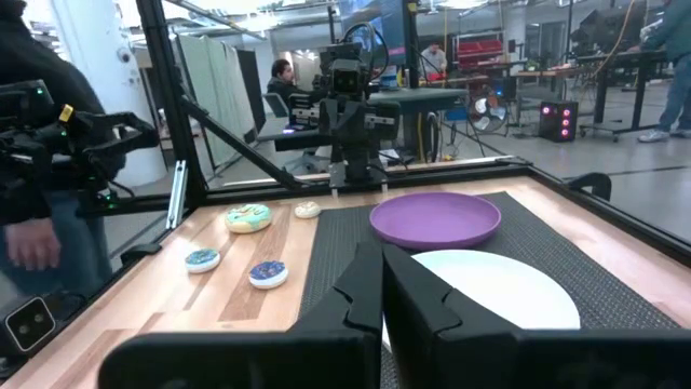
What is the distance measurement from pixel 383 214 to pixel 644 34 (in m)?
4.35

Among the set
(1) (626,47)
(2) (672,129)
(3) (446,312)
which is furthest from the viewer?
(1) (626,47)

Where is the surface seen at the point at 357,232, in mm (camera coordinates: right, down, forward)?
(19, 58, 569)

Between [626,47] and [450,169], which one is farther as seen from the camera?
[626,47]

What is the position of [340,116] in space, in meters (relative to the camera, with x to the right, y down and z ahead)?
(-0.009, -0.130, 0.564)

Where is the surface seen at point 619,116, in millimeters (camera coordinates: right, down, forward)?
(2947, -875, 3737)

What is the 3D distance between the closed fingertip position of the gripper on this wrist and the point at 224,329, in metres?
0.33

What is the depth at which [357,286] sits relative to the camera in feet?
0.24

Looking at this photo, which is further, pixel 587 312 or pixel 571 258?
pixel 571 258

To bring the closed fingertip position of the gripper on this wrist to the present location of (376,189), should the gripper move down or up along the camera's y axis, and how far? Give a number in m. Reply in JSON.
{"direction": "up", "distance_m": 0.035}

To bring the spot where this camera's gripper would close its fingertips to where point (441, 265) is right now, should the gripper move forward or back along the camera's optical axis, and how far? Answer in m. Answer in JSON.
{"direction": "forward", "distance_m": 0.315}

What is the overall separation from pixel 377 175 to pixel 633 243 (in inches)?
17.86

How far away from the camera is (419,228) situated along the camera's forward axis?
1.781ft

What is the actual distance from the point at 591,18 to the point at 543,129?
3.951 ft

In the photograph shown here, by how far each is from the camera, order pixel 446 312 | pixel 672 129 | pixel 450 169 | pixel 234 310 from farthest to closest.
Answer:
pixel 672 129, pixel 450 169, pixel 234 310, pixel 446 312

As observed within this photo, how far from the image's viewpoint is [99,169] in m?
0.74

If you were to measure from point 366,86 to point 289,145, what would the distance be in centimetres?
60.2

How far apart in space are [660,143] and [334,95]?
3936mm

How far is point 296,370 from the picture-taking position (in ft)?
0.12

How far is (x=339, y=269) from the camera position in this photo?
18.37 inches

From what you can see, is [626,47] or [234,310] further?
[626,47]

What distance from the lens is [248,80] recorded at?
13.238 ft

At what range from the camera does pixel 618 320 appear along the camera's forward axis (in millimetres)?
328

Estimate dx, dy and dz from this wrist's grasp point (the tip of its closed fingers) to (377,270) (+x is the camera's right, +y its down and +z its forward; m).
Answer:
(-0.003, -0.001, -0.025)

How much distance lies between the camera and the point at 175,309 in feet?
1.38

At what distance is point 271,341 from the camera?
35 mm

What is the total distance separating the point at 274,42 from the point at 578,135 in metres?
3.39
